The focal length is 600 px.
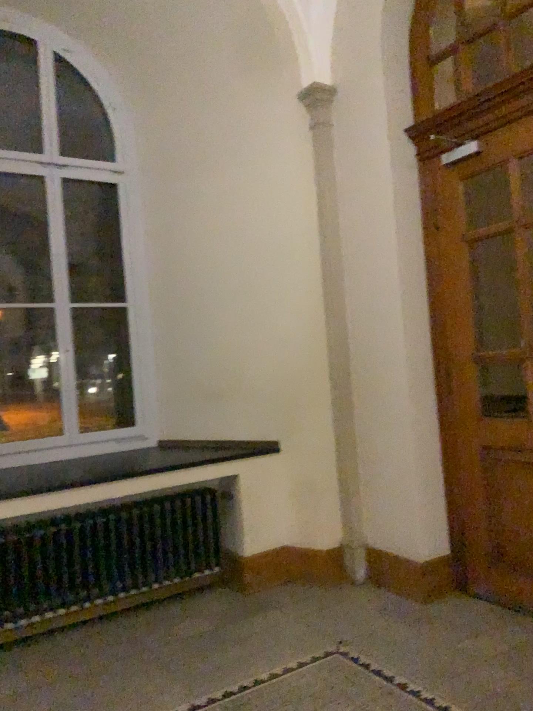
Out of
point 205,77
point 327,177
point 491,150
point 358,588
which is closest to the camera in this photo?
point 491,150

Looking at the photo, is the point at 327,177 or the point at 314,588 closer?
the point at 314,588

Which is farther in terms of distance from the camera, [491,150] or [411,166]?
[411,166]

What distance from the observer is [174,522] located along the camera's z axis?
378 cm

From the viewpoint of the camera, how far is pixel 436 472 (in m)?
3.67

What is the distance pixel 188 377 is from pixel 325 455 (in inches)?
48.8

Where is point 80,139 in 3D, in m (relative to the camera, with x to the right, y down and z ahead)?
(-1.43, -1.62, 4.61)

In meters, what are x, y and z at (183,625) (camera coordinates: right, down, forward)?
(-0.47, 1.58, 3.39)

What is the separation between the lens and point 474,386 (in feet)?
11.4

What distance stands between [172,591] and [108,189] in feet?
9.95

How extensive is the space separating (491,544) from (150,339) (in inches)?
111

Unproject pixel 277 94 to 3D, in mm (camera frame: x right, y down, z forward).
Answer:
(85, -1740, 4090)

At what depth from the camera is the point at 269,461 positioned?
159 inches

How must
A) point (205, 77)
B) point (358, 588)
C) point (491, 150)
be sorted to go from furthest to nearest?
point (205, 77) → point (358, 588) → point (491, 150)

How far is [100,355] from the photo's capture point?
4.55 m

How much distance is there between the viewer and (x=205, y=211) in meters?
4.44

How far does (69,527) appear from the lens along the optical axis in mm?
3438

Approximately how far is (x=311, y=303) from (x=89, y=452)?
6.46 feet

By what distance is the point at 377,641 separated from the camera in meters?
3.02

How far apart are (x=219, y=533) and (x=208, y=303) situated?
5.39 feet

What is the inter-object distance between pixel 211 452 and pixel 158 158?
2330 millimetres

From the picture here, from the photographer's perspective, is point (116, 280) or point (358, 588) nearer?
point (358, 588)

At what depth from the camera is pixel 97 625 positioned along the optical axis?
11.5 ft
